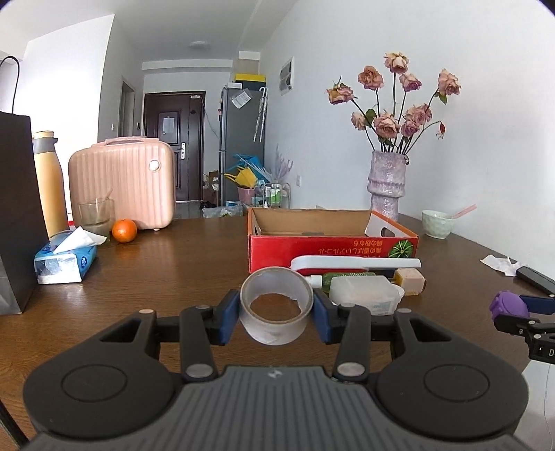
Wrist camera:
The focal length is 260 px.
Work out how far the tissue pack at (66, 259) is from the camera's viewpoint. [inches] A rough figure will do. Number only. 13
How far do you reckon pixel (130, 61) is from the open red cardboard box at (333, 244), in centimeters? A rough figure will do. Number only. 418
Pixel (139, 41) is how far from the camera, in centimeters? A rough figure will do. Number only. 262
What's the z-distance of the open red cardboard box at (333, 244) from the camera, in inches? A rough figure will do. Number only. 17
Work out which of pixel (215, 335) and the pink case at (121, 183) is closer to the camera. pixel (215, 335)
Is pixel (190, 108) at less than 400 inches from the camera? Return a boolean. true
